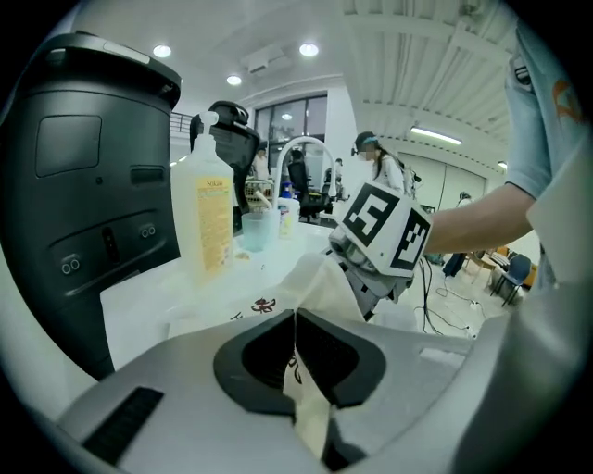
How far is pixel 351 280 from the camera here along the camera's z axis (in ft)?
0.512

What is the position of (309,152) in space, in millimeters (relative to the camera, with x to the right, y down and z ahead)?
(491, -3160, 4618)

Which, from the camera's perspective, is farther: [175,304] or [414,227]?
[175,304]

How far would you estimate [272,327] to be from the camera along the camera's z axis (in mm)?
75

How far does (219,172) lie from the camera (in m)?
0.200

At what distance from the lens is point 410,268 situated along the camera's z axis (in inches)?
4.22

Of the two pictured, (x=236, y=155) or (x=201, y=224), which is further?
(x=236, y=155)

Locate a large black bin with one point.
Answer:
(83, 167)

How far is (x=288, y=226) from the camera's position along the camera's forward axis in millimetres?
486

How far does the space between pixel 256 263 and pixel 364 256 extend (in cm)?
29.1

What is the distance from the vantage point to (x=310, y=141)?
0.388 m

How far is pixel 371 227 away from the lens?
4.74 inches

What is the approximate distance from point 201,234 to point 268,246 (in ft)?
0.789

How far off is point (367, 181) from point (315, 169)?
515.3 cm

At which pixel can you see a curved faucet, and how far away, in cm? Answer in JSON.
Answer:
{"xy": [304, 140], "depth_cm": 38.2}

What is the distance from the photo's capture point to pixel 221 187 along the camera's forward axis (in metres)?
0.214

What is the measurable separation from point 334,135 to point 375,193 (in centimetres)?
510.1

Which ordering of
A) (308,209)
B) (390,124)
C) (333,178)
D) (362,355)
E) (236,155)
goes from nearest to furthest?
(362,355)
(333,178)
(236,155)
(308,209)
(390,124)

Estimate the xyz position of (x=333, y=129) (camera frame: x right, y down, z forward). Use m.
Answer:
(1.222, -3.576, 3.793)
